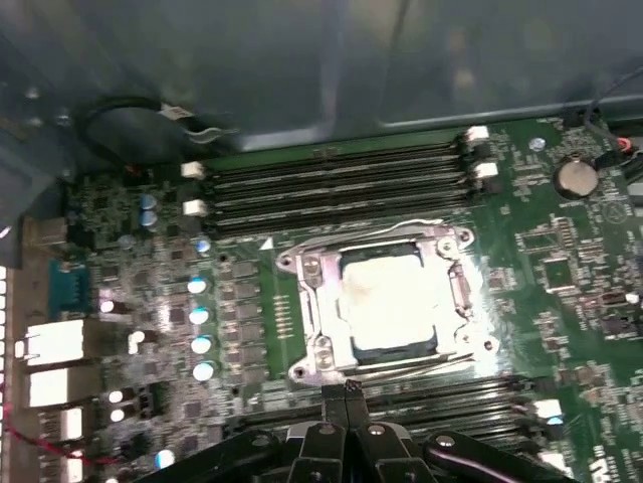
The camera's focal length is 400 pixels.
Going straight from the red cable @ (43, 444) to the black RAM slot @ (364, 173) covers 196 mm.
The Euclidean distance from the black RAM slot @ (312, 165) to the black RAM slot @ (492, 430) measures 157 mm.
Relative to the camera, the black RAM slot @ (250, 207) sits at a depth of 210 mm.
